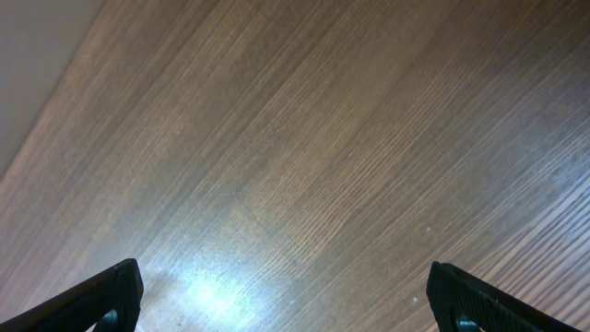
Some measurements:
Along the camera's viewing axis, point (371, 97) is 288 mm out.
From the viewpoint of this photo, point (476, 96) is 265 mm away.
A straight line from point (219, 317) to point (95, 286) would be 296 mm long.
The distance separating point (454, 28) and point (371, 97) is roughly 94 mm.
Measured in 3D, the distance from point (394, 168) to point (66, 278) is 428 mm.
